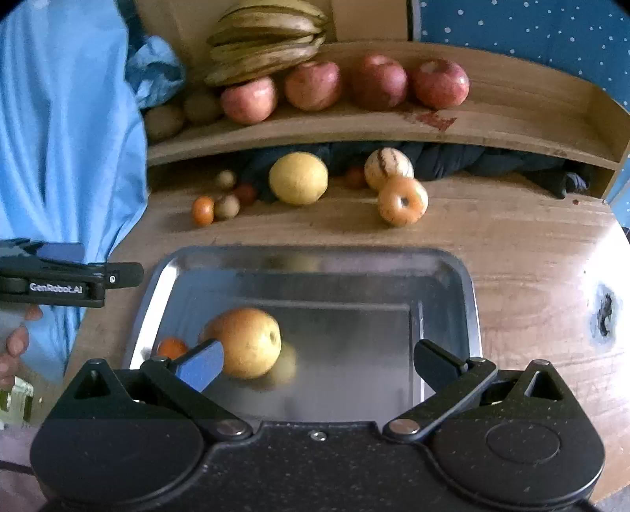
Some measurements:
### Of the orange at <171, 347> and the table at <512, 244>, which has the smaller depth?
Options: the orange | the table
the orange

### Of the point at <503, 115> and the pear at <250, 342>, which has the smaller depth?
Options: the point at <503, 115> | the pear at <250, 342>
the pear at <250, 342>

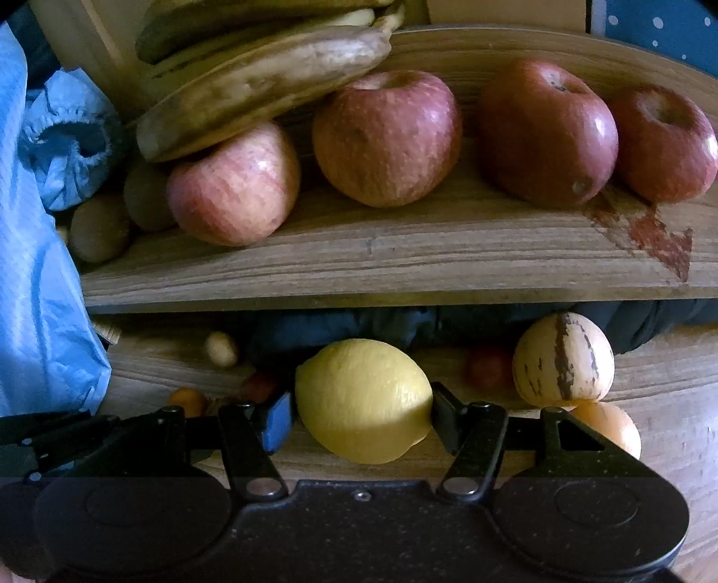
### Of the lemon at <364, 399> and the point at <475, 336>, which has the smaller depth?
Options: the lemon at <364, 399> | the point at <475, 336>
the lemon at <364, 399>

